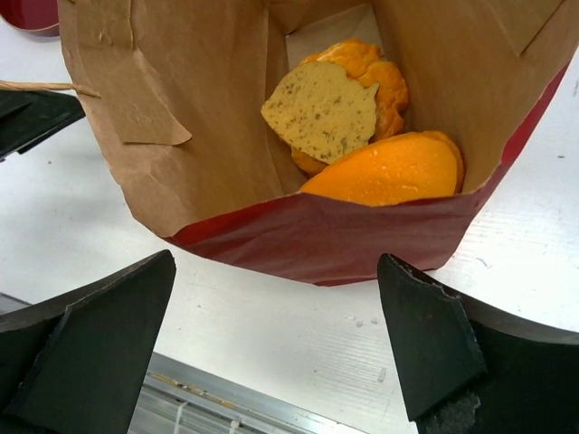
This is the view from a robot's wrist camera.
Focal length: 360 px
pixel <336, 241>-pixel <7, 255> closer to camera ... pixel <336, 241>
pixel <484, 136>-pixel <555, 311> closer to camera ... pixel <484, 136>
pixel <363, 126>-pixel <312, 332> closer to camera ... pixel <363, 126>
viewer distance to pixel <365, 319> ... 0.36 meters
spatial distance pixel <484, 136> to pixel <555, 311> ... 0.21 meters
